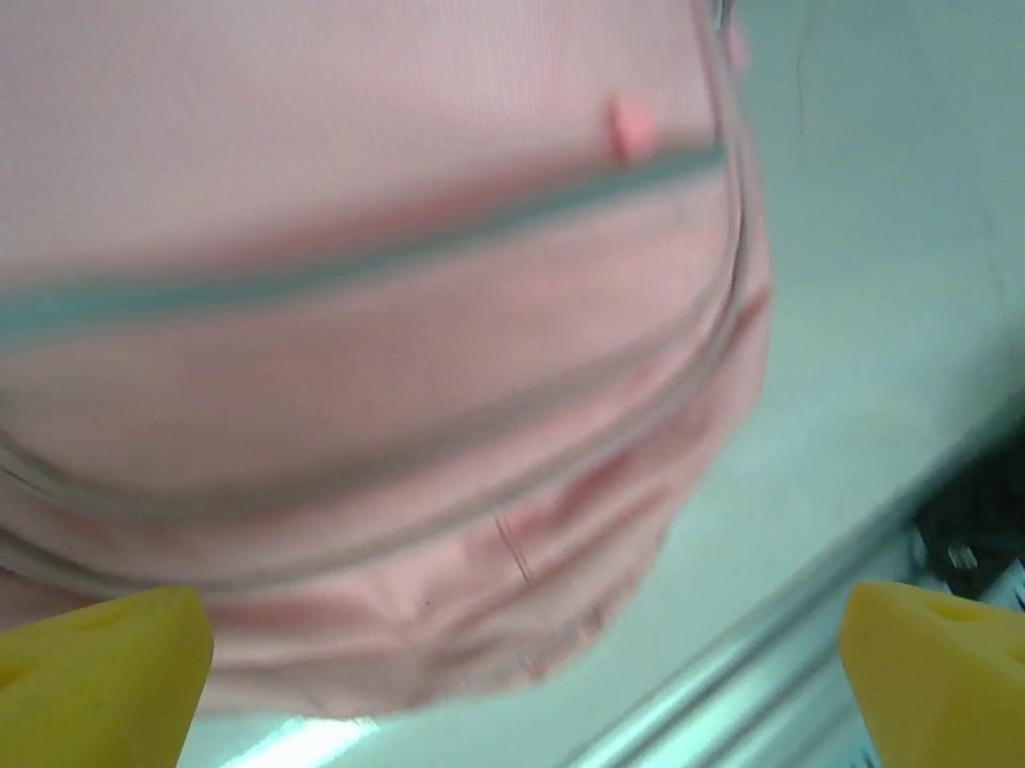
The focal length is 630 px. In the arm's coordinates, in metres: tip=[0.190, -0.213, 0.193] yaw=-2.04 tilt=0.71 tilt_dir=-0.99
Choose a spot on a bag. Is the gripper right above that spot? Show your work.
Bag: pixel (386, 288)
Where the gripper would land: (397, 554)
Offset right in the image ≈ -0.009 m
Offset up in the image ≈ 0.069 m
Image right, in the arm's axes = (cos(yaw), sin(yaw)) = (cos(-2.04), sin(-2.04)) = (-0.452, -0.892)
Image up, in the arm's axes = (-sin(yaw), cos(yaw)) = (0.892, -0.452)
Move = offset right * image right + offset up * image up = -0.009 * (-0.452, -0.892) + 0.069 * (0.892, -0.452) = (0.066, -0.023) m
New position = tip + move = (0.190, -0.213) + (0.066, -0.023) = (0.256, -0.236) m
Distance to move = sqrt(0.066^2 + (-0.023)^2) = 0.070 m
Lined up (within 0.02 m)? 0.070 >= 0.02, so no
